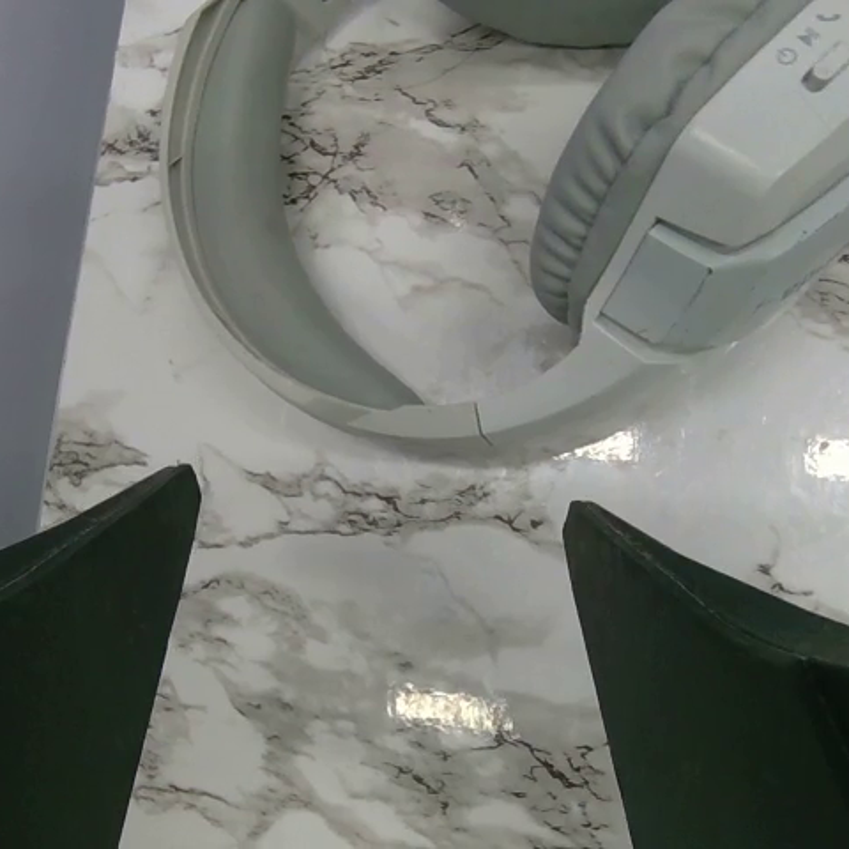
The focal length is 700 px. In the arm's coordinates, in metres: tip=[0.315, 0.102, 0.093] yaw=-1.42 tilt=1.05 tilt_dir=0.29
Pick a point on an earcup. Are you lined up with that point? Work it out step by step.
Earcup: at (699, 43)
Where the gripper would land if lowered straight down: (434, 527)
Gap right in the picture ≈ 0.069 m
Gap up in the picture ≈ 0.087 m
Picture right, in the arm's axes = (cos(yaw), sin(yaw)) = (cos(-1.42), sin(-1.42)) = (0.150, -0.989)
Picture up, in the arm's axes = (-sin(yaw), cos(yaw)) = (0.989, 0.150)
Move = gap right · picture right + gap up · picture up = 0.069 · (0.150, -0.989) + 0.087 · (0.989, 0.150) = (0.096, -0.055) m
Goal = tip + move = (0.315, 0.102) + (0.096, -0.055) = (0.411, 0.047) m
Distance to move = √(0.096² + (-0.055)²) = 0.111 m
Lined up (within 0.02 m)? 0.111 ≥ 0.02, so no
